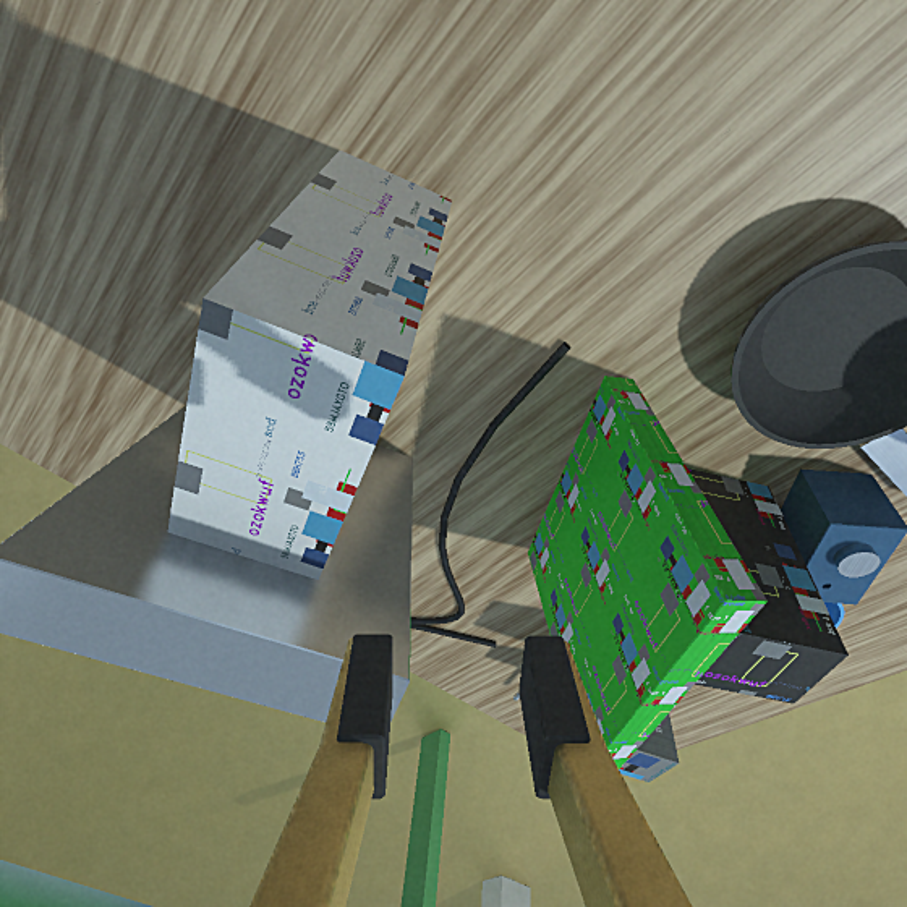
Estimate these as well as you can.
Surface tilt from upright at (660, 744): 0°
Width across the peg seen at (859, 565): 2.2 centimetres
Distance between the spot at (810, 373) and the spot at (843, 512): 8.5 centimetres
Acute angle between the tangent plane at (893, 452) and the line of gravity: 90°
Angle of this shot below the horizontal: 51°
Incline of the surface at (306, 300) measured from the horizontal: 90°
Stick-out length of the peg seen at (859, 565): 0.7 centimetres
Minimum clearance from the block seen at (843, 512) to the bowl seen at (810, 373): 4.1 centimetres
